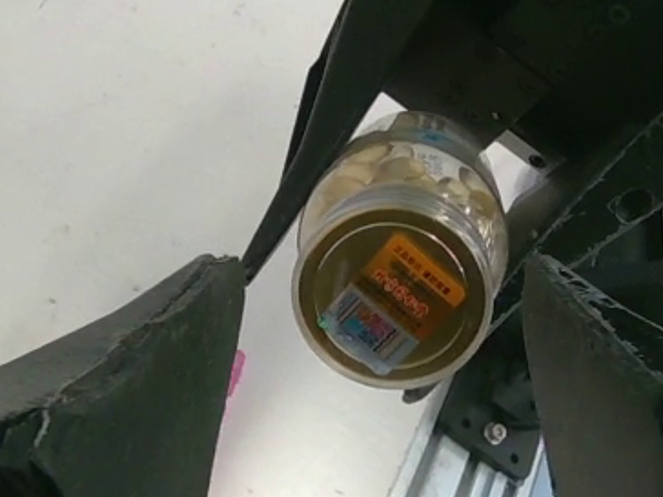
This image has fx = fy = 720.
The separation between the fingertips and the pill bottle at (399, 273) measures 0.5 in.
